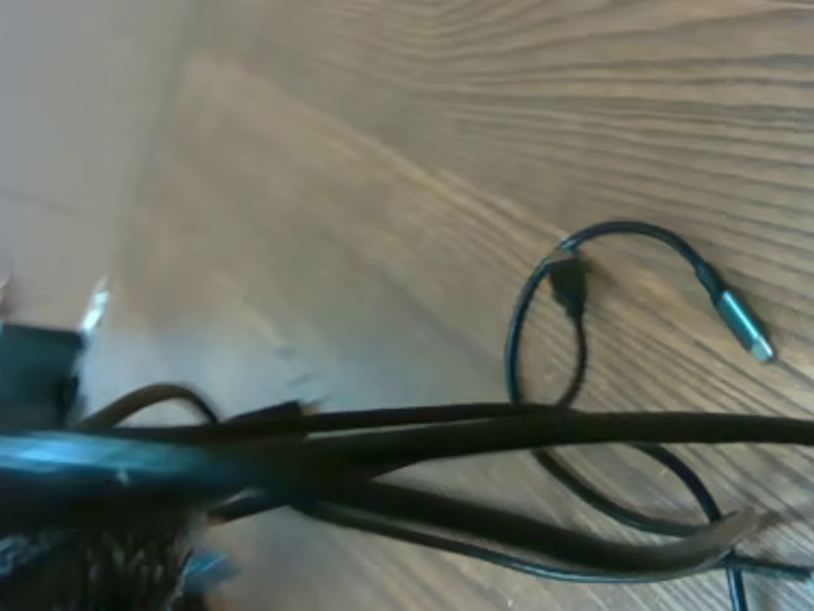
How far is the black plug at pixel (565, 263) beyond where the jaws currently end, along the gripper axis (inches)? 8.9 in
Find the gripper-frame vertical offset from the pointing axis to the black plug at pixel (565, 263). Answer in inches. down by 2.6 in
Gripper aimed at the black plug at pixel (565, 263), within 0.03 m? no
